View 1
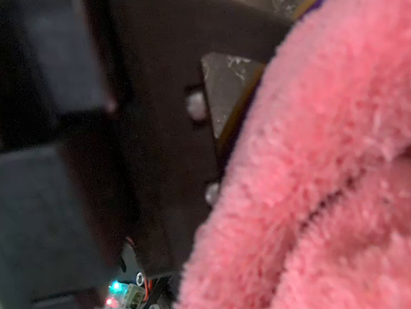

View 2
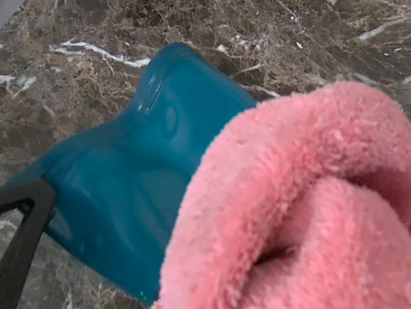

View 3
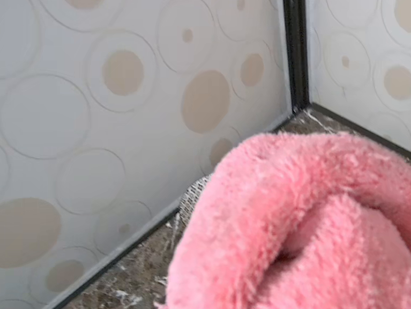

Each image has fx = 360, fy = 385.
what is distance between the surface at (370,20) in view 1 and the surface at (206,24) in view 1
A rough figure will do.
35 millimeters.
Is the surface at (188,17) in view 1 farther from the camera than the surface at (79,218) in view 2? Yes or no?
No.
